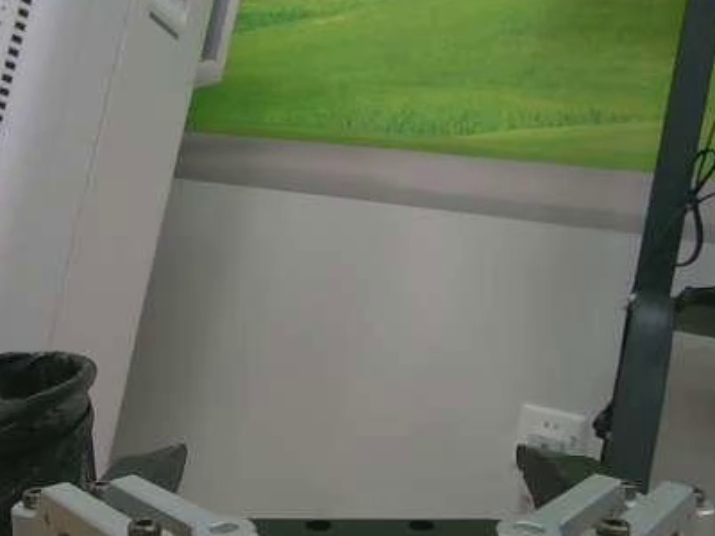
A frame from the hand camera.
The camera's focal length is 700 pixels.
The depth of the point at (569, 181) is 100.5 cm.
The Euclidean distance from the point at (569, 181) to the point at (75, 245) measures 66.2 cm.
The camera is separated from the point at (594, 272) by 97.4 cm.
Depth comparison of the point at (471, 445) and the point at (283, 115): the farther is the point at (283, 115).
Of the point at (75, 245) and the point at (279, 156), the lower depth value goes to the point at (75, 245).
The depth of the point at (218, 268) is 117.4 cm.
